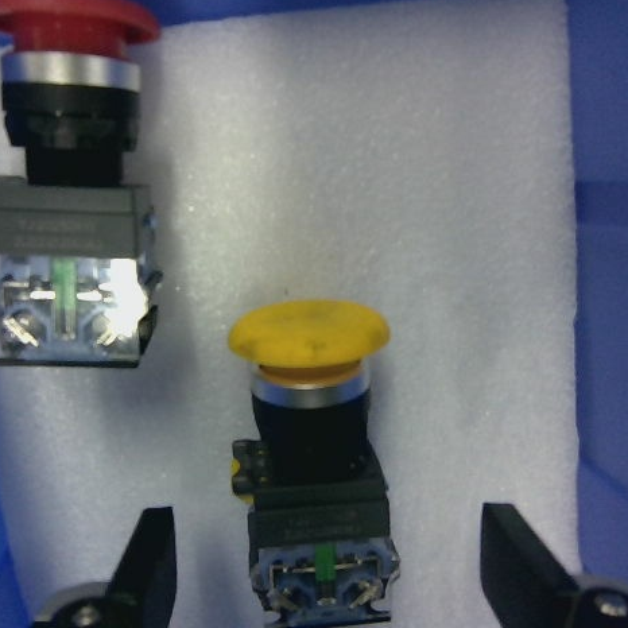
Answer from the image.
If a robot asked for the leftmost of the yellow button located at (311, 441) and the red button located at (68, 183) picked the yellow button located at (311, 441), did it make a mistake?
yes
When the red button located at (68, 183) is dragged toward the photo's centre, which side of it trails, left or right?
left
